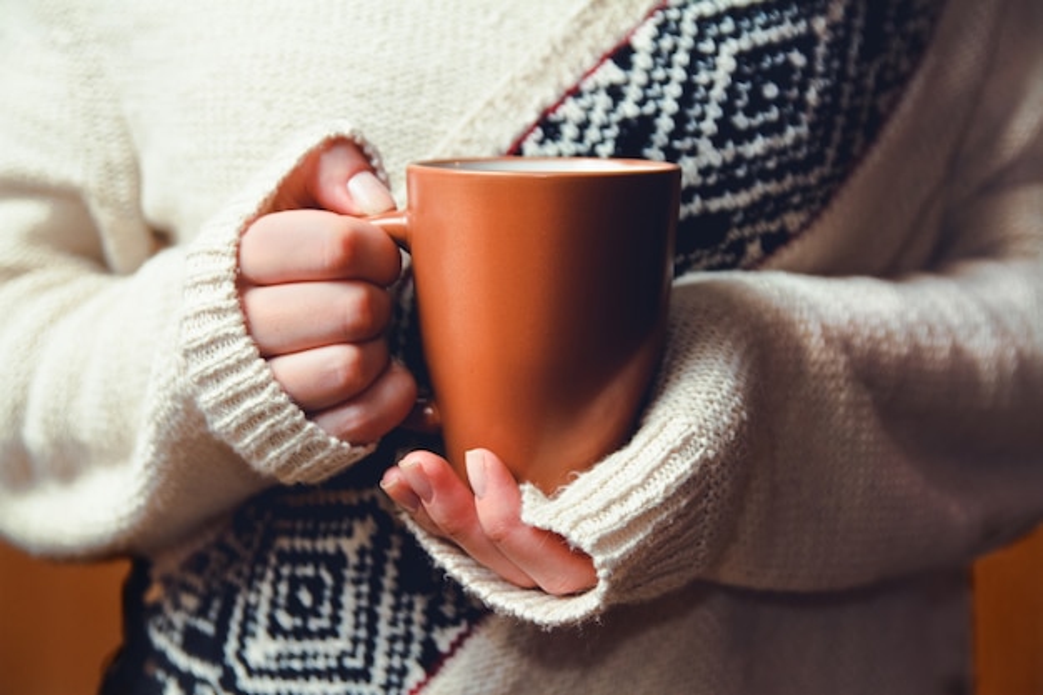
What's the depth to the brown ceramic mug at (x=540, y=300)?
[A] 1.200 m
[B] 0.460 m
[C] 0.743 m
B
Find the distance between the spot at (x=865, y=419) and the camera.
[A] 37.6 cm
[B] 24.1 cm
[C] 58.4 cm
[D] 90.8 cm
C
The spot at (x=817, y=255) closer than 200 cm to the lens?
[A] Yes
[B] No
A
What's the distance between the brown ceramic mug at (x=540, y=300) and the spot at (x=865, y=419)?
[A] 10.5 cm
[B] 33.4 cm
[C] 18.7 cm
C
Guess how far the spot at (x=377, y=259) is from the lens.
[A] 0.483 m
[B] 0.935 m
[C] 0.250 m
A
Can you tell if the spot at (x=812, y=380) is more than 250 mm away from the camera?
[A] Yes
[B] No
A
